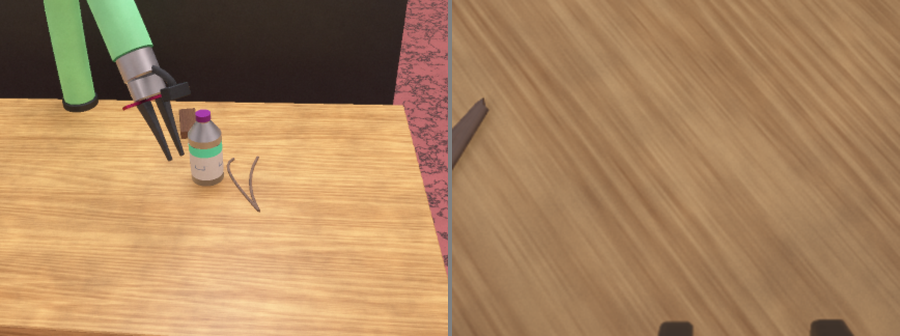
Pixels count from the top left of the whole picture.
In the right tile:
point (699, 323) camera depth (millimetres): 227
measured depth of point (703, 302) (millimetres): 231
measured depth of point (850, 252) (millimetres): 244
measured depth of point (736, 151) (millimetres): 259
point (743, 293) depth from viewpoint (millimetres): 233
